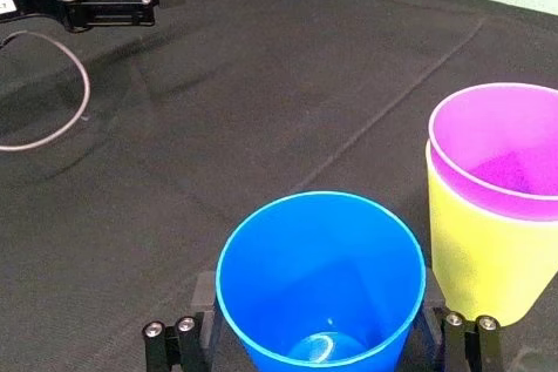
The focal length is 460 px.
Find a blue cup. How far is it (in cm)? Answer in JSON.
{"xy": [321, 270], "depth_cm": 18.2}
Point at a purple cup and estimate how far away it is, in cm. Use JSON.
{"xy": [528, 151], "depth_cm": 19.3}
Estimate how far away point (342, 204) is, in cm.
16.9
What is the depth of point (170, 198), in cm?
28.8
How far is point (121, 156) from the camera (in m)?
0.33
